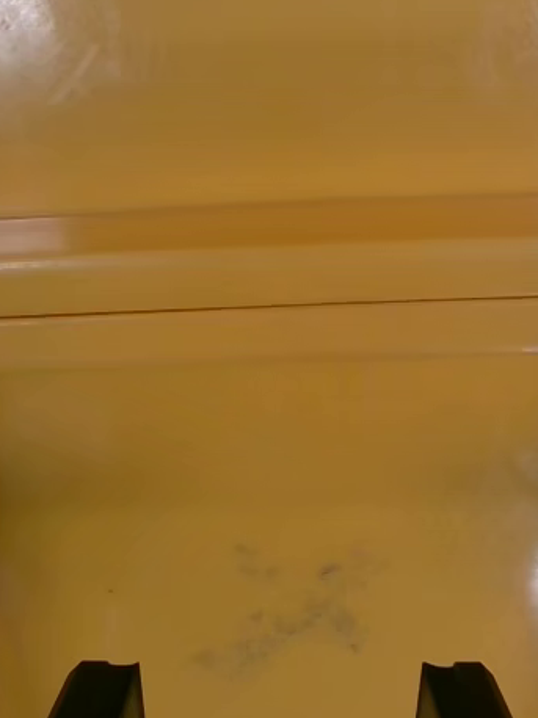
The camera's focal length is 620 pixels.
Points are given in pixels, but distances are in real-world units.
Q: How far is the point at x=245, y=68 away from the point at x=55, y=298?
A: 3.8 inches
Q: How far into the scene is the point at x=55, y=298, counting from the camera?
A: 6.2 inches
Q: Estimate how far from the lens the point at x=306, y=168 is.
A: 8.1 inches
